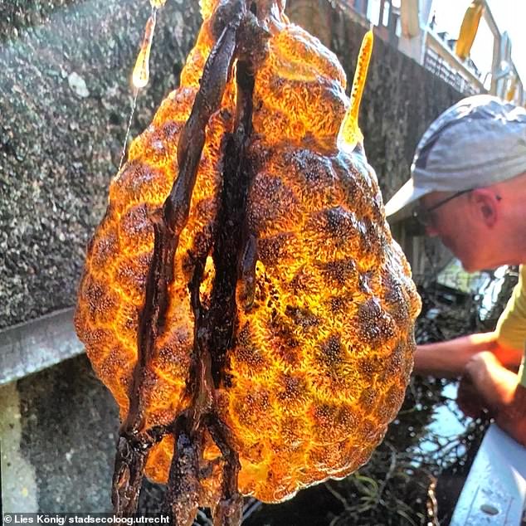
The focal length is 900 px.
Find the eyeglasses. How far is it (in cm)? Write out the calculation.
Position in the image: (428, 213)
Edges: (416, 219), (471, 188)
Size in pixels = √((471 - 416)² + (219 - 188)²) = 63 px
Physical size ≈ 11.0 cm
Depth = focal length · physical size / size in pixels = 900 · 11.0 / 63 = 157.1 cm
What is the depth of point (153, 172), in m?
0.757
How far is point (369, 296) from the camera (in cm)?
75.1
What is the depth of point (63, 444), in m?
1.046
